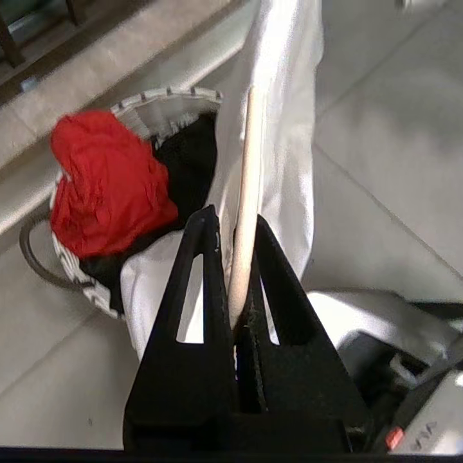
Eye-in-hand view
How much is the width of the red cloth? Answer in mm. Answer in JSON. -> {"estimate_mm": 163}
